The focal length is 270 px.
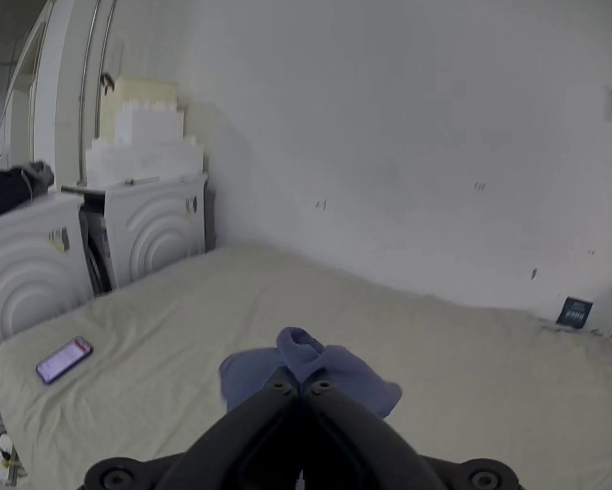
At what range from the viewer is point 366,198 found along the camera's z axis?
1095 mm

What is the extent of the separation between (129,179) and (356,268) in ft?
3.422

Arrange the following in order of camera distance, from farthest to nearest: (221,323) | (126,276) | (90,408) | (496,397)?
(126,276) → (221,323) → (496,397) → (90,408)

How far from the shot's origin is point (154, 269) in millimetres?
1064

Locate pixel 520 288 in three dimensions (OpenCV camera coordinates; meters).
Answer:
(0.907, 0.177, 0.889)

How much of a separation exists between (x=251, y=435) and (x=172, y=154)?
1281 mm

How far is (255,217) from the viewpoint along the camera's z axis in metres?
1.353

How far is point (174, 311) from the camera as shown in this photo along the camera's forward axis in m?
0.731

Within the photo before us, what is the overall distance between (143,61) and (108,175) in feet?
4.186

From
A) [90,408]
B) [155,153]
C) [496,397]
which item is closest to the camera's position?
[90,408]

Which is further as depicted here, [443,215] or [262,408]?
[443,215]

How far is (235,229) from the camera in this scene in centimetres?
142.8

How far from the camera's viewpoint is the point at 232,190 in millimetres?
1369

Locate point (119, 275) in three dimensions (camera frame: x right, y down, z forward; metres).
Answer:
(-0.739, 0.116, 0.893)

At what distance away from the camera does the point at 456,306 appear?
0.927 m

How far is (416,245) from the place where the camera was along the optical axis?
1053 mm

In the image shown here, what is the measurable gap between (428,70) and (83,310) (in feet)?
4.864

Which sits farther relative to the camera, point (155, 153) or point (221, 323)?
point (155, 153)

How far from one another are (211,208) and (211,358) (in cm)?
105.8

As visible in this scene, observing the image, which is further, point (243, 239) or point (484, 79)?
point (243, 239)

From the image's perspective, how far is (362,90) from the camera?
97.3 centimetres

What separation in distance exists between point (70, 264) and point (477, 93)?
5.251 feet

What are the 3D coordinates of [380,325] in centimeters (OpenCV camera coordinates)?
(23.0, 24.8, 78.8)
